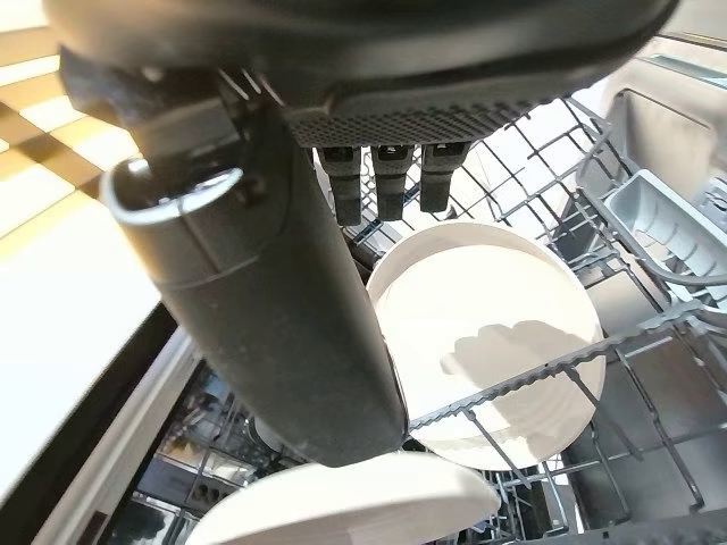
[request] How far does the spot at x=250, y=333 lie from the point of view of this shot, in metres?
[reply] 0.065
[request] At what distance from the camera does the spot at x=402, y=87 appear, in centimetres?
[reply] 5.4
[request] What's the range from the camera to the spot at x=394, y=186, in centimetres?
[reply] 15.2
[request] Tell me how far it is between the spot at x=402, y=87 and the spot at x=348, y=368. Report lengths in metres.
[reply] 0.057
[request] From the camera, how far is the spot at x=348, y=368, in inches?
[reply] 3.1
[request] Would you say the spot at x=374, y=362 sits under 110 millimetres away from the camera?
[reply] Yes
